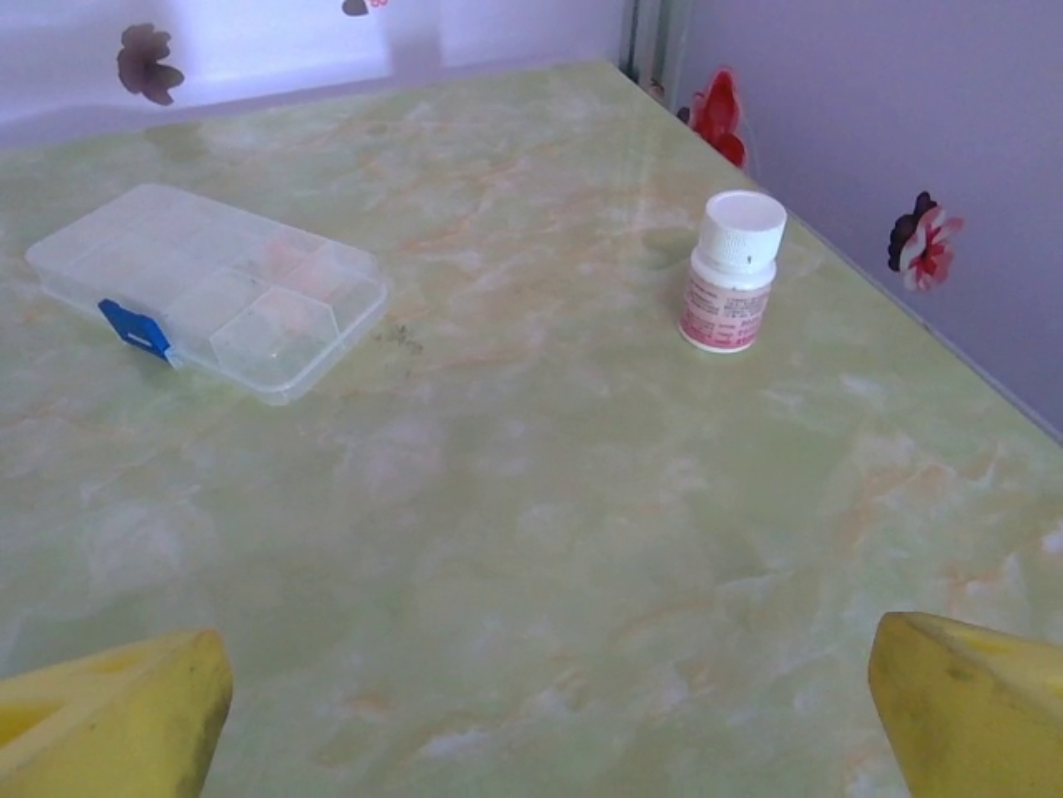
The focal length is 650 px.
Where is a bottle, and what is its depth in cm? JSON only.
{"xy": [743, 225], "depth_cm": 20.2}
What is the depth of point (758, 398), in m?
0.222
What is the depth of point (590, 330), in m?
0.246
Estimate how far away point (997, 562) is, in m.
0.180
